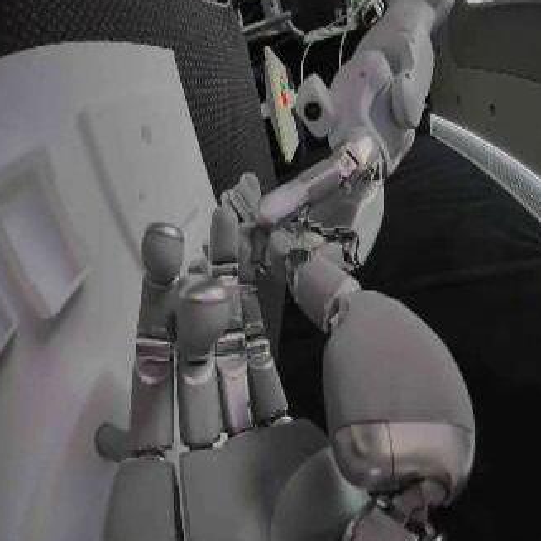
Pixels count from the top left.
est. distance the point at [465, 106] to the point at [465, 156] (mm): 451
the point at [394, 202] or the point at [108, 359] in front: point at [108, 359]
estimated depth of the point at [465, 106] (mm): 1514
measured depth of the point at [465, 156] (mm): 1745
